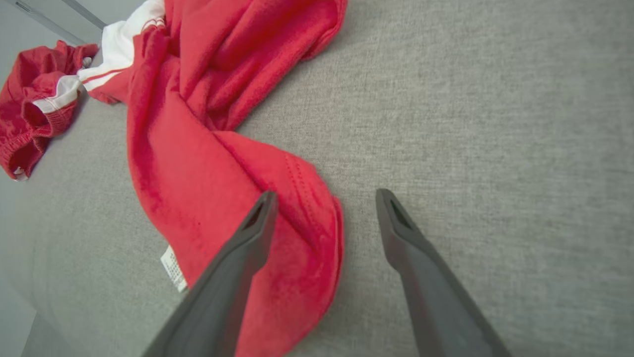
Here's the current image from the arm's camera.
quick check: point <251, 40> or point <125, 309> closer to cam? point <251, 40>
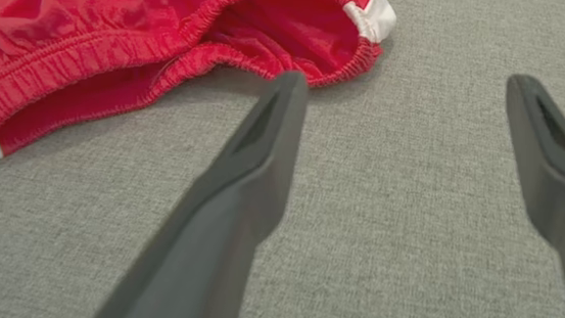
quick check: point <56, 28> or point <462, 309> closer to cam? point <462, 309>
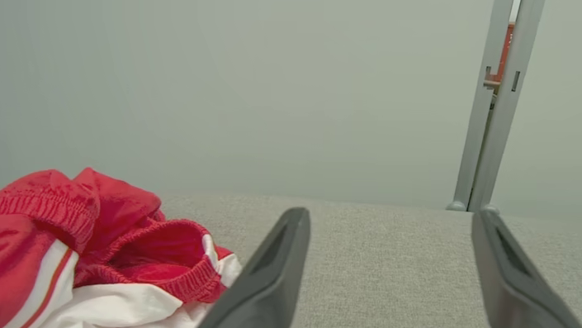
quick check: point <29, 215> or point <541, 125> closer to cam? point <29, 215>
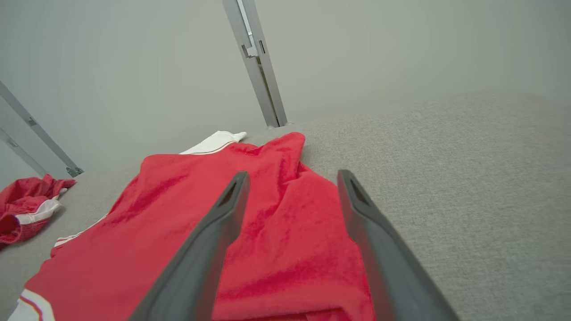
quick check: point <63, 75> or point <59, 13> closer to cam? point <59, 13>
